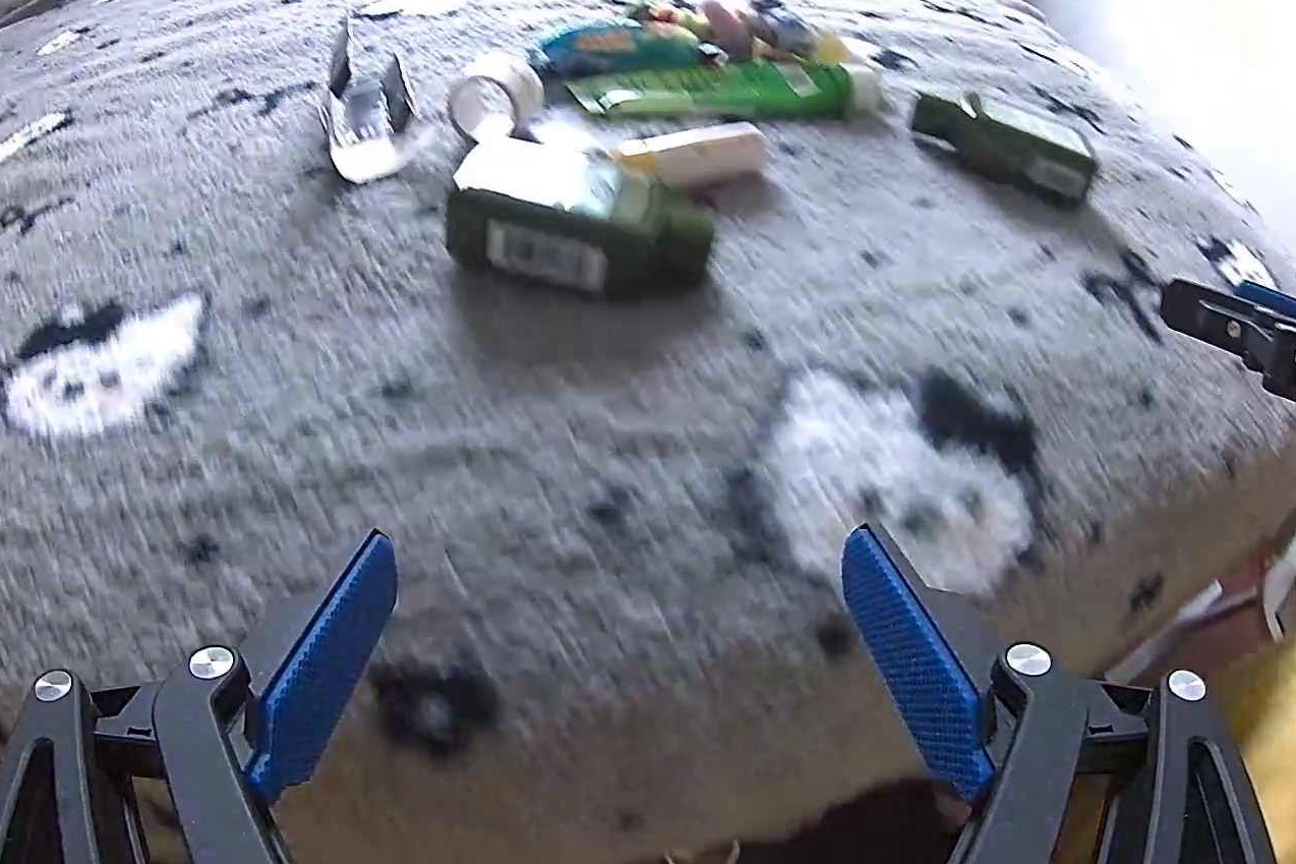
How far apart are the grey patterned blanket at column 127, row 367 and the dark green bottle at column 534, row 212 in real space, point to point (m)? -> 0.141
Give the true size of the dark green bottle at column 534, row 212 along its longest axis. Report lengths in m. -> 0.080
